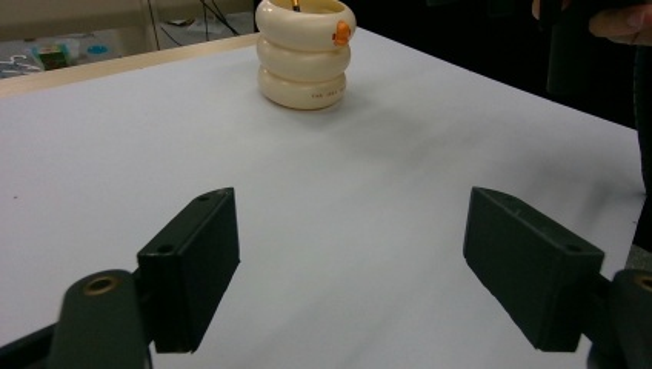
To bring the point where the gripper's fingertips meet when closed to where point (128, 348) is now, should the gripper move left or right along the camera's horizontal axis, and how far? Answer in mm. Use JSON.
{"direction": "left", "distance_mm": 38}

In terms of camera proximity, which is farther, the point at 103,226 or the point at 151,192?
the point at 151,192

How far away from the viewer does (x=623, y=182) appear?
335 mm

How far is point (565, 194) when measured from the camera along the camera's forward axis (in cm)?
31.0

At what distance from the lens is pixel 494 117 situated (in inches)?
16.06

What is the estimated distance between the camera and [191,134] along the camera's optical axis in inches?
12.46

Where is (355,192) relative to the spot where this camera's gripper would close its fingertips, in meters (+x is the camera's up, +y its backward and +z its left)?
(0.001, -0.168, -0.015)

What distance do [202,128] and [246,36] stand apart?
12.96 inches

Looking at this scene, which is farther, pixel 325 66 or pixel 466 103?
pixel 466 103

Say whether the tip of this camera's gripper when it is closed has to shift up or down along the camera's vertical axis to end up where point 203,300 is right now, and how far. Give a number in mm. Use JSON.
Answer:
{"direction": "down", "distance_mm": 18}

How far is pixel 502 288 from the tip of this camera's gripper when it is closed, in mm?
49

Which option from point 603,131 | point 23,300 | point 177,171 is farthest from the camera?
point 603,131

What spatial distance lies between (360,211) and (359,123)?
0.135 meters

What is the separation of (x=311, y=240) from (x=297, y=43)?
19.2 cm

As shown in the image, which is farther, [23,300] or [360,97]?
[360,97]

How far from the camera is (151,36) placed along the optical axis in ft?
5.081

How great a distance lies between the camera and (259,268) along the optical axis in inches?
8.45

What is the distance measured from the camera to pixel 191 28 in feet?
6.559

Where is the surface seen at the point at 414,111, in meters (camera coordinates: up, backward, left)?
(0.088, -0.400, -0.106)

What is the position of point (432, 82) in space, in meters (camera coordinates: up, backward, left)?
(0.144, -0.469, -0.150)

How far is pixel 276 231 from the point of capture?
0.240 m

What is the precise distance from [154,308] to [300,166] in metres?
0.236

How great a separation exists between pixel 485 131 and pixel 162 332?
0.391m

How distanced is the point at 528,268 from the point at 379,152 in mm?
257

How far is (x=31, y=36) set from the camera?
129.4 centimetres

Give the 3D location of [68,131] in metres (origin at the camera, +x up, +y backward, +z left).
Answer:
(0.048, -0.299, 0.233)

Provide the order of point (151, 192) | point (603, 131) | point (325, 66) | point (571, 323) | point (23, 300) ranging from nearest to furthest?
point (571, 323) < point (23, 300) < point (151, 192) < point (325, 66) < point (603, 131)
